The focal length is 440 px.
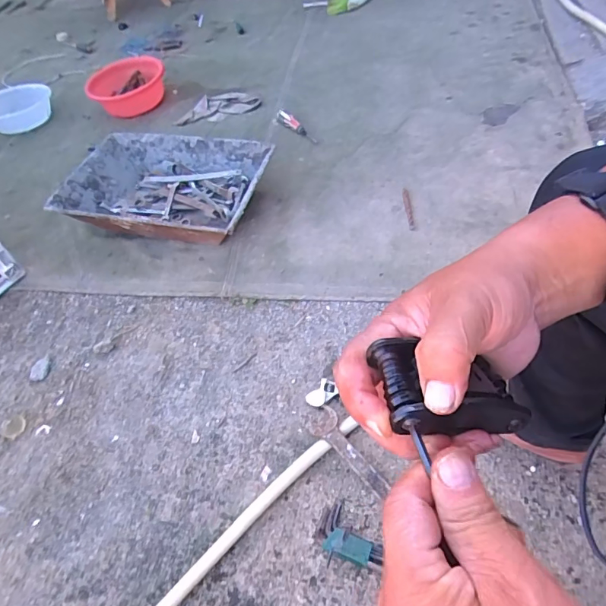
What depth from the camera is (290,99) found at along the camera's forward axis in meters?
1.281

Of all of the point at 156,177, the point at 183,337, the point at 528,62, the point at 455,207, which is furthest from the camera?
the point at 528,62

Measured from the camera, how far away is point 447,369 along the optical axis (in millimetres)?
200

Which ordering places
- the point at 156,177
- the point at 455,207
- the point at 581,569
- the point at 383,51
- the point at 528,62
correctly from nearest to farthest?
the point at 581,569
the point at 455,207
the point at 156,177
the point at 528,62
the point at 383,51

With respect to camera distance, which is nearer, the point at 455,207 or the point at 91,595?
the point at 91,595

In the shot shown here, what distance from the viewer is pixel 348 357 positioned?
238 mm

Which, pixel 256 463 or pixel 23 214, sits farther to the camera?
pixel 23 214

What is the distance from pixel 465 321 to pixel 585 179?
0.444 feet

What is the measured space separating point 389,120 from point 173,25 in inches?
39.47

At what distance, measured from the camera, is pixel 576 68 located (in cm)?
124.7

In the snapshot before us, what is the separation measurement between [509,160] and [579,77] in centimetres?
42.9

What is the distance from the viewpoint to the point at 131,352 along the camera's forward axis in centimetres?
85.9

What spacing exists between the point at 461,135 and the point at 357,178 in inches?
11.91

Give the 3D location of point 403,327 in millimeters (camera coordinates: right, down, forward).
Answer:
(55, 13, 240)

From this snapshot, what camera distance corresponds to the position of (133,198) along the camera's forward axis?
1110mm

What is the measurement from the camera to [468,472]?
188mm

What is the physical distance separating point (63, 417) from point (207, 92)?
42.26 inches

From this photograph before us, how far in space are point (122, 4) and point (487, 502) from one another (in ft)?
6.888

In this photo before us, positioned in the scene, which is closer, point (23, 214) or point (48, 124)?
point (23, 214)

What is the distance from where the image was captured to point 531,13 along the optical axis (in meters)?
1.433

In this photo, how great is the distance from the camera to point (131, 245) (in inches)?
39.69

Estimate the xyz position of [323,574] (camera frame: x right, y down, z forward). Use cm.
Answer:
(2.9, 38.3, 62.0)

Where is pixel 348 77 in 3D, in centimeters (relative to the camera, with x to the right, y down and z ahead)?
(14.3, -70.4, 137.9)
